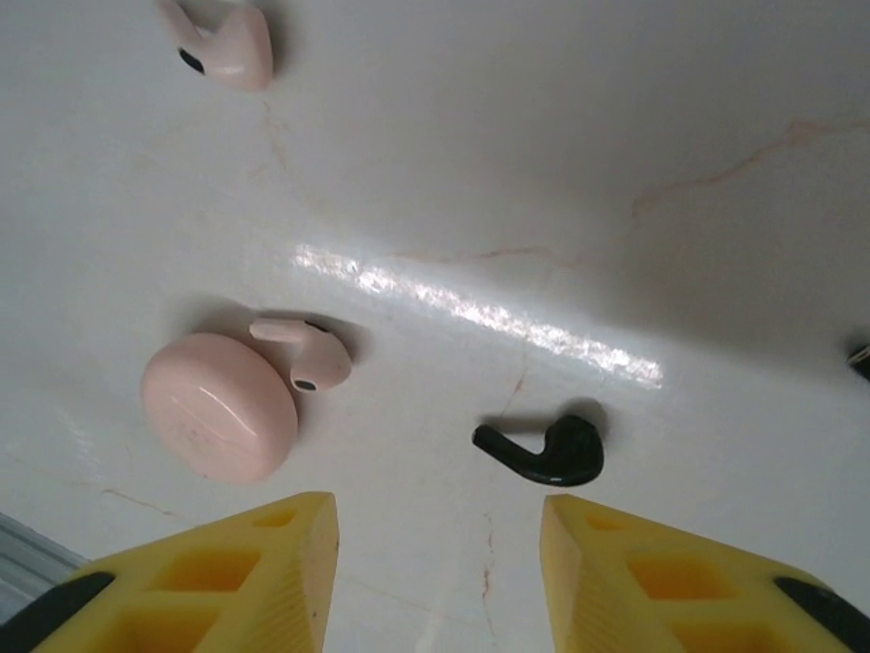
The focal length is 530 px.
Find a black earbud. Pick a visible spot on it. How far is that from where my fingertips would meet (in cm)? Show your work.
Where the fingertips would meet: pixel (439, 518), depth: about 9.4 cm
Black earbud: pixel (544, 453), depth: about 13.2 cm
Ahead = object depth - fingertip depth = 13.2 - 9.4 = 3.8 cm
Right of the fingertips: about 2.7 cm
Down from the fingertips: about -0.2 cm
Straight-line distance = sqrt(ahead^2 + right^2 + down^2) = sqrt(3.8^2 + 2.7^2 + (-0.2)^2) = 4.7 cm
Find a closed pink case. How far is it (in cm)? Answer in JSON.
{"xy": [219, 406], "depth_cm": 14.6}
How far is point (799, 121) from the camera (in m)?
0.09
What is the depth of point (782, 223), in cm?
9.8
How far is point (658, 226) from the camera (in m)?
0.10
